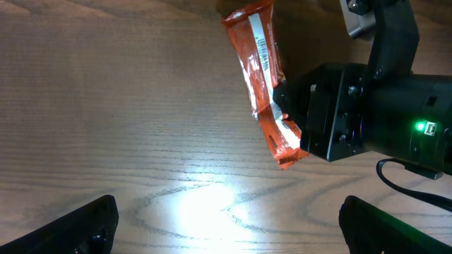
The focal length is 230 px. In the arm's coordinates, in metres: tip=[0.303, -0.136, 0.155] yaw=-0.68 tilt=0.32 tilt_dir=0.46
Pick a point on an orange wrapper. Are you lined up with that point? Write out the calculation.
Orange wrapper: pixel (248, 24)
Where the gripper would land: (207, 132)
Offset right in the image ≈ 0.038 m
Offset up in the image ≈ 0.108 m
Image right, in the arm's axes = (cos(yaw), sin(yaw)) = (cos(-0.68), sin(-0.68)) = (0.778, -0.629)
Image up, in the arm's axes = (-sin(yaw), cos(yaw)) = (0.629, 0.778)
Move = offset right × image right + offset up × image up = 0.038 × (0.778, -0.629) + 0.108 × (0.629, 0.778) = (0.097, 0.060) m
Goal = tip + move = (0.303, -0.136) + (0.097, 0.060) = (0.400, -0.076) m
Distance to move = √(0.097² + 0.060²) = 0.114 m
Lined up (within 0.02 m)? 0.114 ≥ 0.02, so no
